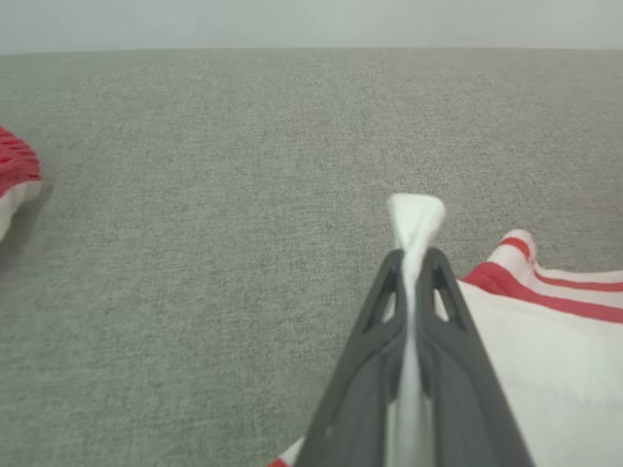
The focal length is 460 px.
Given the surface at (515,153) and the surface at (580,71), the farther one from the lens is the surface at (580,71).
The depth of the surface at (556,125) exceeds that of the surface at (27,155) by 3.7 cm.
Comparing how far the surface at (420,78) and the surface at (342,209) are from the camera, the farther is the surface at (420,78).
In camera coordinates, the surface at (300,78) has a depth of 28.5 cm.
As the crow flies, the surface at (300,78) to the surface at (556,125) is 15.4 cm.
